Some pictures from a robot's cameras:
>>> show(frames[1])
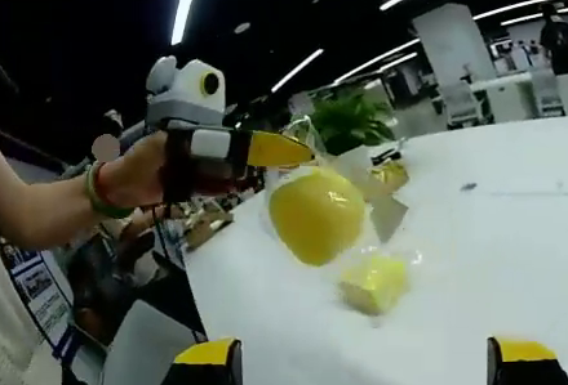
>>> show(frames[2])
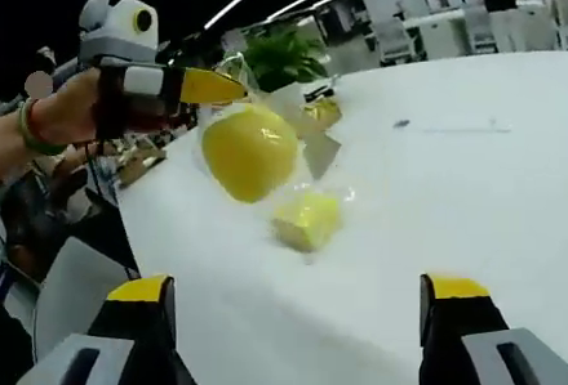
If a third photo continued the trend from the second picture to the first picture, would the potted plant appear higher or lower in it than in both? lower
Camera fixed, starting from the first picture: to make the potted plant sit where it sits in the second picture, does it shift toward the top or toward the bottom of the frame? toward the top
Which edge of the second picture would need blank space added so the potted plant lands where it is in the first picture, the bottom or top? top
